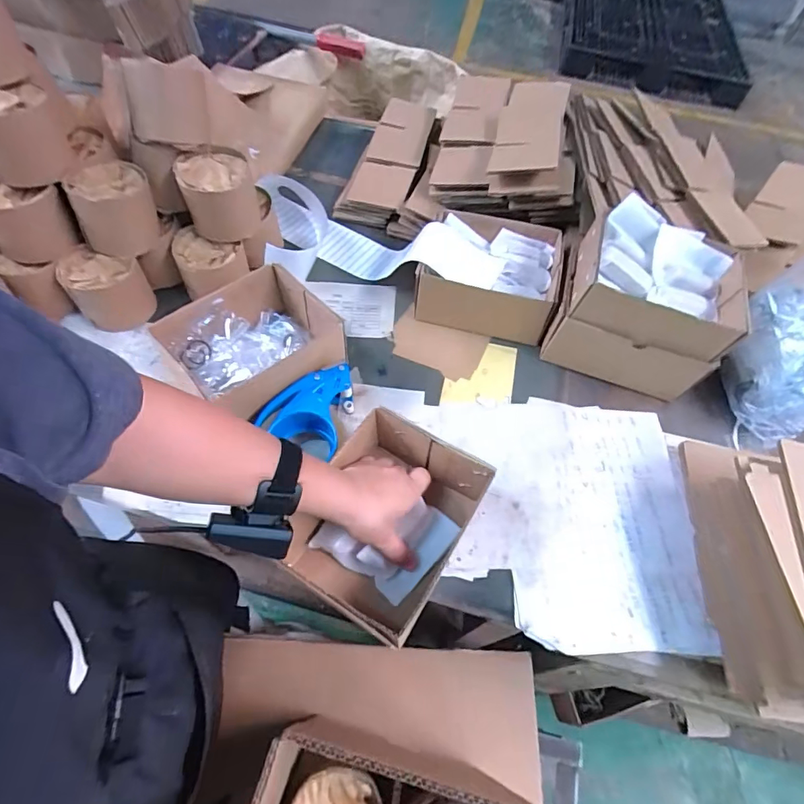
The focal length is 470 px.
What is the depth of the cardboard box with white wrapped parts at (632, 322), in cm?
62.1
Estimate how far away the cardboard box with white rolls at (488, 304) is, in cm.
69.3
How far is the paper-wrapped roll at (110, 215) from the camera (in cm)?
61.9
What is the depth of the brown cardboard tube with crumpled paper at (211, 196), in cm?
64.4
